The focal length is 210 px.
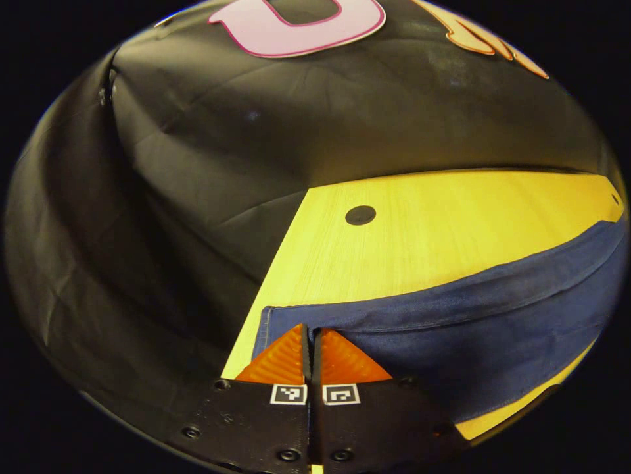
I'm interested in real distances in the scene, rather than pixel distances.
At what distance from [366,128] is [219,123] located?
1.174 ft

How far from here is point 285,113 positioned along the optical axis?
1.276ft

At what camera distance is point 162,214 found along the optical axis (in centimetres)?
51.2

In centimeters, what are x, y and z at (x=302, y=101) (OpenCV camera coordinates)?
(-2.8, -32.7, 36.0)

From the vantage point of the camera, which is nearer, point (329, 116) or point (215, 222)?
point (329, 116)

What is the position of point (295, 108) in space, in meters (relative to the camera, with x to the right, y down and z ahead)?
(-0.043, -0.318, 0.376)

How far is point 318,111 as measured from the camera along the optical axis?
37.6 centimetres

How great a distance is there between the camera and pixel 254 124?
41.9cm

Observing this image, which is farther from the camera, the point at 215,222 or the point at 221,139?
the point at 215,222

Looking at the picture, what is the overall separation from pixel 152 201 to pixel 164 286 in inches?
11.33

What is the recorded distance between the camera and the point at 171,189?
1.713ft

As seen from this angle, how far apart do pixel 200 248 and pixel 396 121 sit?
67.5 centimetres

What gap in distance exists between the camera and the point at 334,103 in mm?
353

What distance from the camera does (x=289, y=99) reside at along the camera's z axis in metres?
0.36

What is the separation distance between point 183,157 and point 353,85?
19.67 inches

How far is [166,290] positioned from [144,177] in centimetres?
41.0

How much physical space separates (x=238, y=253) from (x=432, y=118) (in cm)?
72.2

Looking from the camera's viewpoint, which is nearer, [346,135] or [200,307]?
[346,135]

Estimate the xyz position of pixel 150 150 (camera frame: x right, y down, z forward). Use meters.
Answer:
(-0.515, -0.312, 0.453)

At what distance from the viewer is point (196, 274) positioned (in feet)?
1.90

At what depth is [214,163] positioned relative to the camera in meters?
0.51
